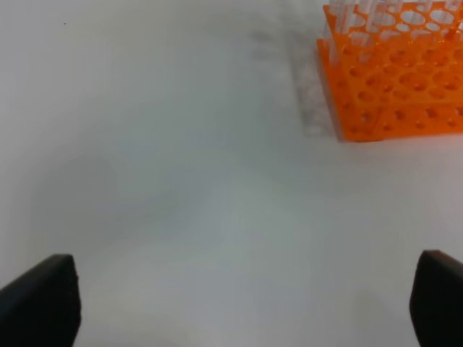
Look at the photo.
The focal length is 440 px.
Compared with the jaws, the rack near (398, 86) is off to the right.
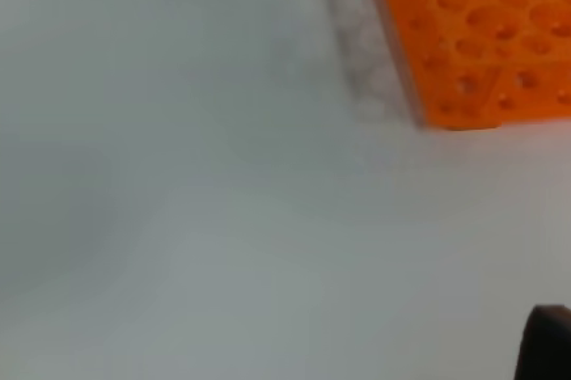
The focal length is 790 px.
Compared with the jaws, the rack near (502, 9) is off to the right.
